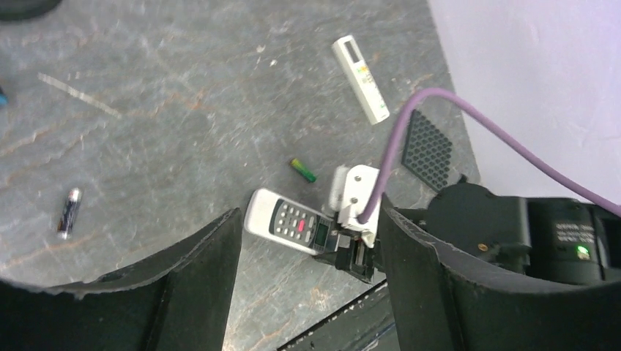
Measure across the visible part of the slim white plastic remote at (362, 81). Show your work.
True size ~ 15.0 cm
Endpoints: (340, 38), (382, 120)
Size in pixels = sqrt((382 - 340)**2 + (120 - 38)**2) = 92 px
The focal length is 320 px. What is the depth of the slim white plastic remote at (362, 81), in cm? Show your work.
Depth = focal length * true size / size in pixels = 320 * 15.0 / 92 = 52.2 cm
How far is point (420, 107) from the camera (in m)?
0.644
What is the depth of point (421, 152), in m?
0.602
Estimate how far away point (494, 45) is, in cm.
72.4
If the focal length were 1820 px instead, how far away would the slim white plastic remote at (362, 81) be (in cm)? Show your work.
Depth = focal length * true size / size in pixels = 1820 * 15.0 / 92 = 296.7 cm
